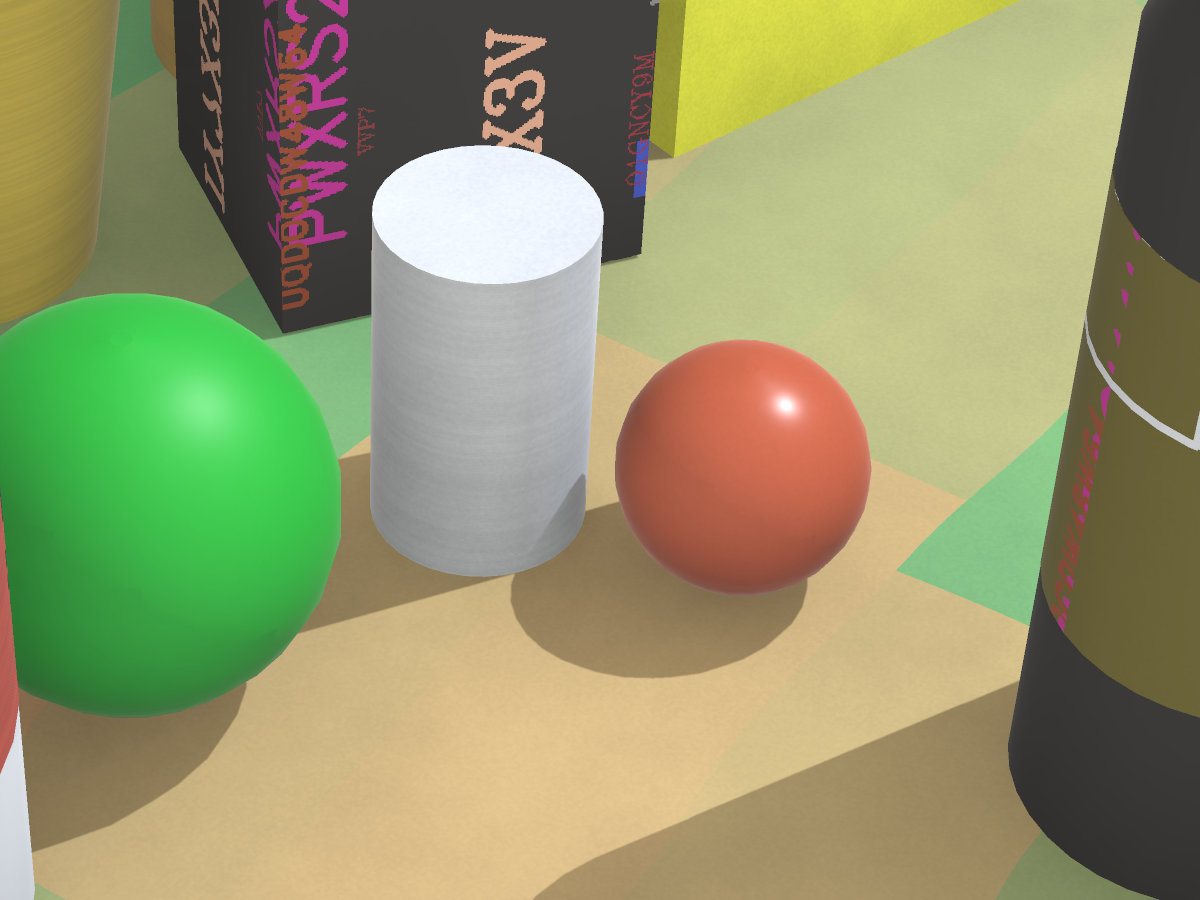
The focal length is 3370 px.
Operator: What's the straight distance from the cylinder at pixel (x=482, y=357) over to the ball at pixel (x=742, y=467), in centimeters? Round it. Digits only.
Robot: 5
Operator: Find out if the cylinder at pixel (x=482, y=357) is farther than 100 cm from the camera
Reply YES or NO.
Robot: NO
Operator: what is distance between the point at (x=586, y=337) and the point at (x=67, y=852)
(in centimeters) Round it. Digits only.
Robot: 12
